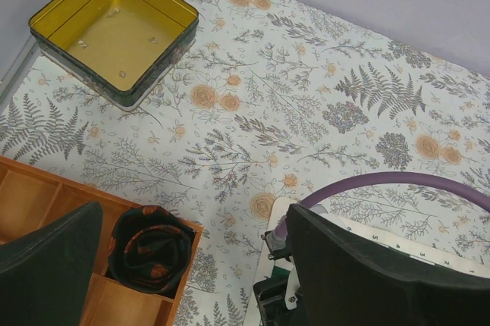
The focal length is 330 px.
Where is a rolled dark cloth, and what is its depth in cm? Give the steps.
Position in the image: (150, 245)
Opposite edges: (142, 291), (159, 206)
Size in the image = sqrt((159 - 142)^2 + (291 - 206)^2) = 87 px
Real size ≈ 8.9 cm
Distance = focal length * real size / size in the image = 330 * 8.9 / 87 = 33.8 cm
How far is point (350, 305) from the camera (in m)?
0.087
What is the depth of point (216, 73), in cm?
49.6
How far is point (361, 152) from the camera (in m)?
0.488
